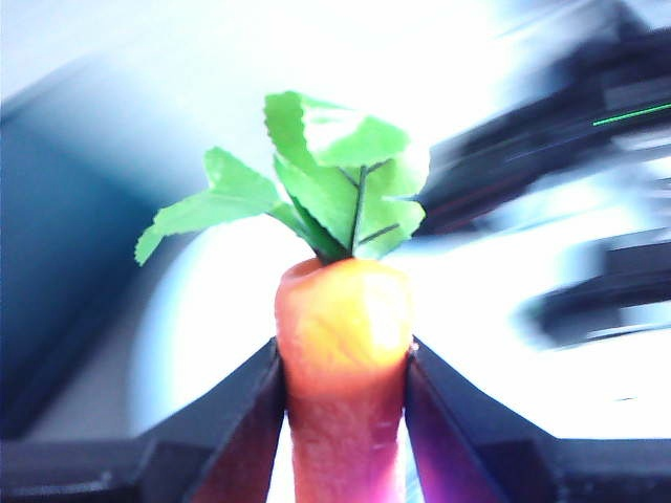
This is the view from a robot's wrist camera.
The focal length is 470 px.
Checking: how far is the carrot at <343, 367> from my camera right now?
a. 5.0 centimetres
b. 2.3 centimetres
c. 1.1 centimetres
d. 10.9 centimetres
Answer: d.
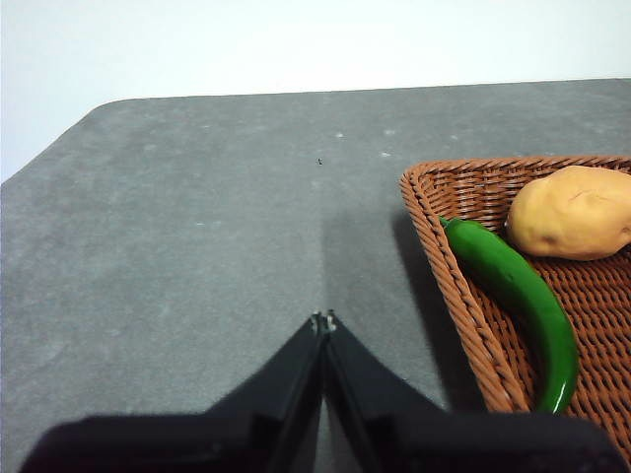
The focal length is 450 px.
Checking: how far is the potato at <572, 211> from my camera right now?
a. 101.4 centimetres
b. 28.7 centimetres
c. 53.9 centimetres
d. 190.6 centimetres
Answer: b.
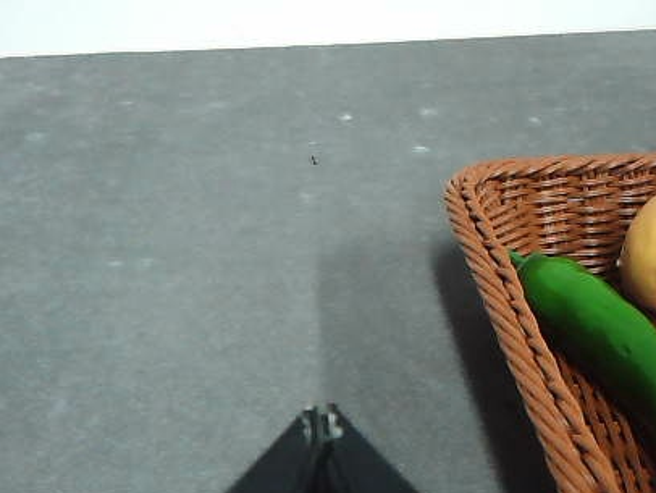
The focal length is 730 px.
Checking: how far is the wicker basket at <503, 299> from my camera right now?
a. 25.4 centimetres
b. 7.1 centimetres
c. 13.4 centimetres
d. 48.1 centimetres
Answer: a.
